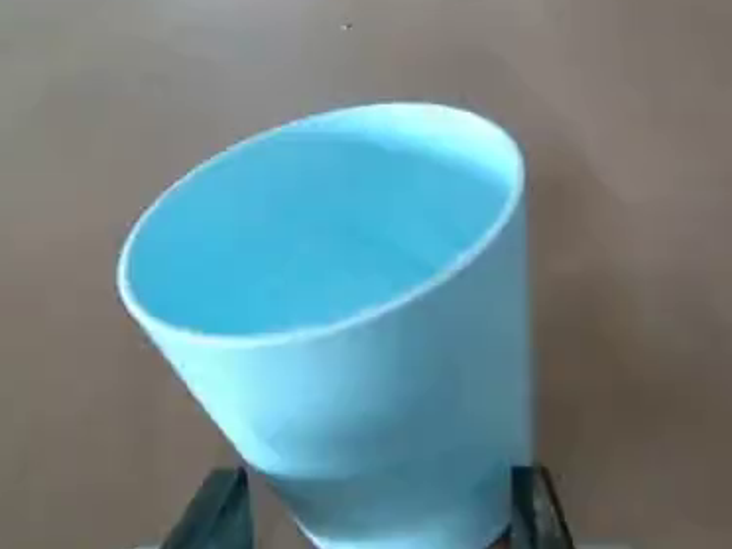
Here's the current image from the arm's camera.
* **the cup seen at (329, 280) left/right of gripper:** Left.
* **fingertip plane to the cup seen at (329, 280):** 0.029 m.
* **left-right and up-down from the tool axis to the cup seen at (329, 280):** Left 0.014 m and up 0.039 m.
